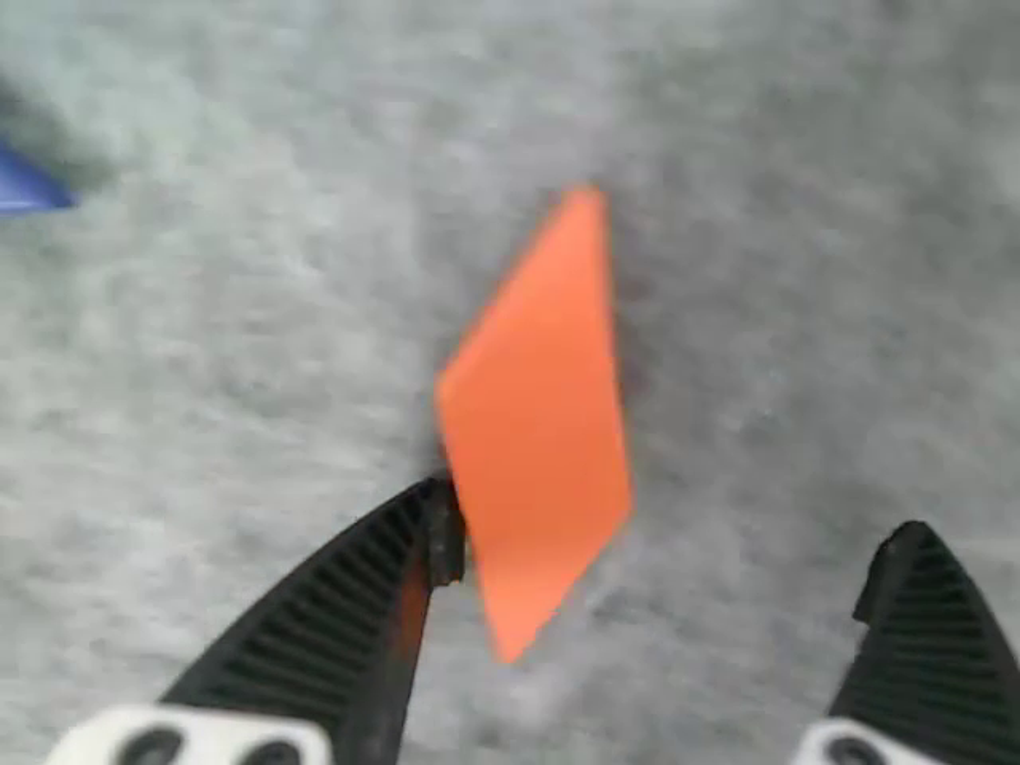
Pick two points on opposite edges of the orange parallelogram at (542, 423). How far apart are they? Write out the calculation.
Physical size ~ 2.8 cm
Edge pixels: (440, 433), (621, 417)
Size in pixels = sqrt((621 - 440)**2 + (433 - 417)**2) = 182 px
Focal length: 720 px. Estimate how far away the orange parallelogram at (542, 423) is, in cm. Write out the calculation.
Distance from the camera = focal length * physical size / size in pixels = 720 * 2.8 / 182 = 11.1 cm
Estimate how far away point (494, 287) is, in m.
0.105
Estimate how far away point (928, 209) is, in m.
0.099
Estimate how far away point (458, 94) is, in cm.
9.5
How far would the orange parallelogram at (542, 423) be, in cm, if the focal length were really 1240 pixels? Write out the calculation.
Distance from the camera = focal length * physical size / size in pixels = 1240 * 2.8 / 182 = 19.1 cm
